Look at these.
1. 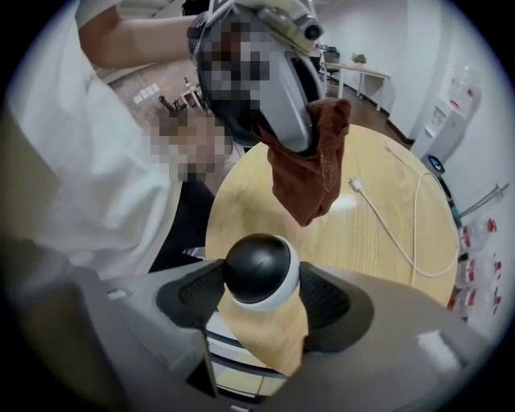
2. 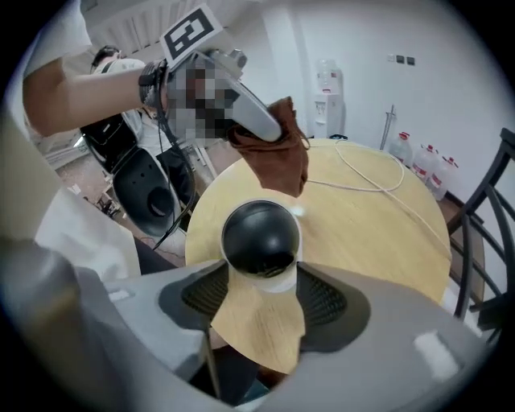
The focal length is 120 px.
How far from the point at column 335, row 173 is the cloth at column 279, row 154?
0.181 m.

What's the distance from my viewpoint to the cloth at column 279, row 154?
0.139 m.

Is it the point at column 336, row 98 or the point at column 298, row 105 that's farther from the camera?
The point at column 298, row 105.

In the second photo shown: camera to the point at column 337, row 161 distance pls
0.276 m.

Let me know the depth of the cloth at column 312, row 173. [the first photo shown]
0.095 m.

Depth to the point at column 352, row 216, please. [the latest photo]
0.167 m.

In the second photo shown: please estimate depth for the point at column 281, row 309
0.112 m.

